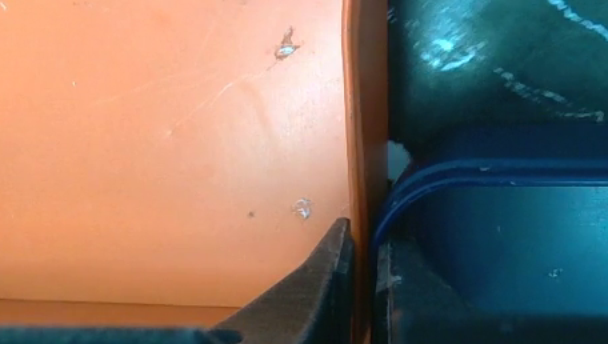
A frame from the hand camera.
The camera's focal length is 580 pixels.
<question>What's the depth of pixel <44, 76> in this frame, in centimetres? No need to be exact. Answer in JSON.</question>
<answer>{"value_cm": 20}</answer>
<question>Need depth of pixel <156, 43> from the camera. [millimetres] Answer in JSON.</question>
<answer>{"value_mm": 190}</answer>
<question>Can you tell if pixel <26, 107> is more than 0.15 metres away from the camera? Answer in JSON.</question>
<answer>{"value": true}</answer>
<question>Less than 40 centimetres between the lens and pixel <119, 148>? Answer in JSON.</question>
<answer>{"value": true}</answer>
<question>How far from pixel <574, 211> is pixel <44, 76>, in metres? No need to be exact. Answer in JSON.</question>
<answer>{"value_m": 0.17}</answer>
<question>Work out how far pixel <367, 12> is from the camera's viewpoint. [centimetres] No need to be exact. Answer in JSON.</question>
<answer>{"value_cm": 15}</answer>
